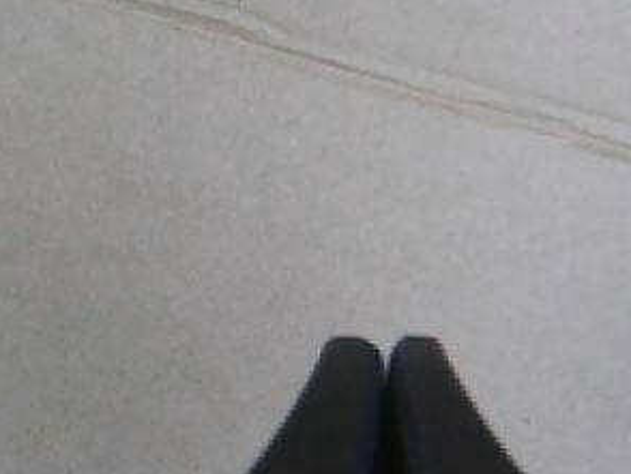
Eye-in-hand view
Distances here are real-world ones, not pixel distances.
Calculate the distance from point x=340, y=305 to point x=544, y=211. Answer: 4.0 cm
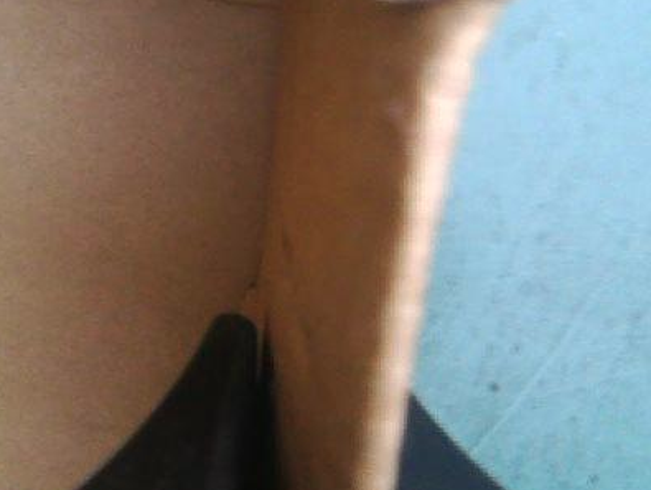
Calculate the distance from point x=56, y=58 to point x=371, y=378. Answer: 10.2 cm
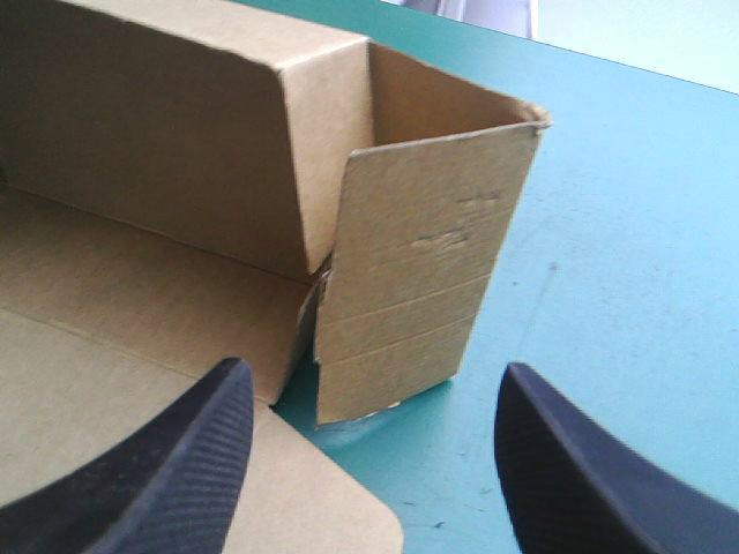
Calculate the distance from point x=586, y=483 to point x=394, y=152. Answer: 15.2 cm
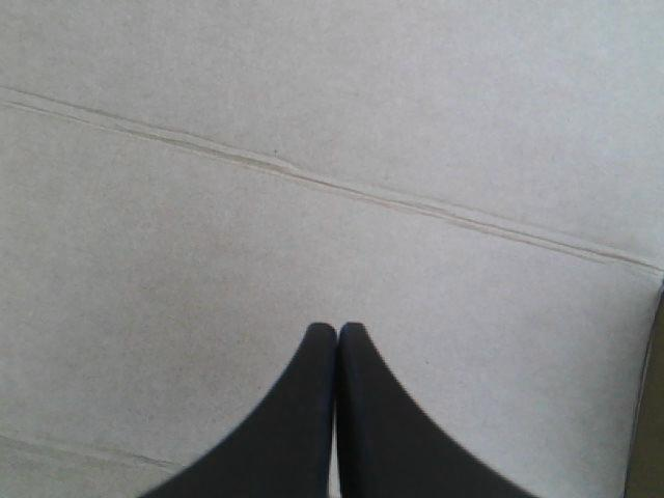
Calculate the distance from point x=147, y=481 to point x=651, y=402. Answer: 18.1 cm
